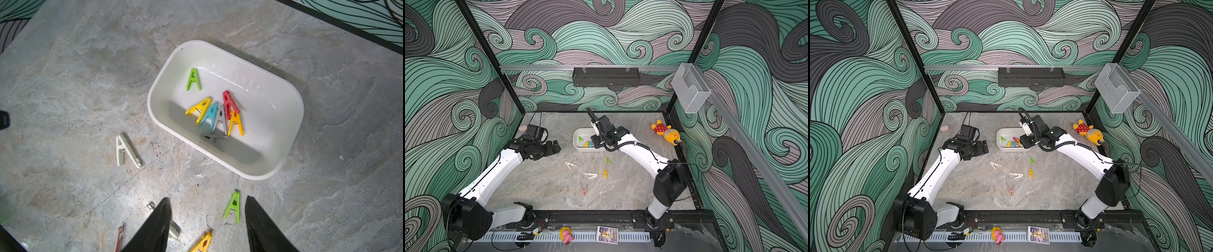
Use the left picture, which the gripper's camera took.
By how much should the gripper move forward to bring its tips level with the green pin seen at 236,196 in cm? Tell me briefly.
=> Approximately 11.8 cm.
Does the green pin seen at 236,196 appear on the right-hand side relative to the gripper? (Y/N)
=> Y
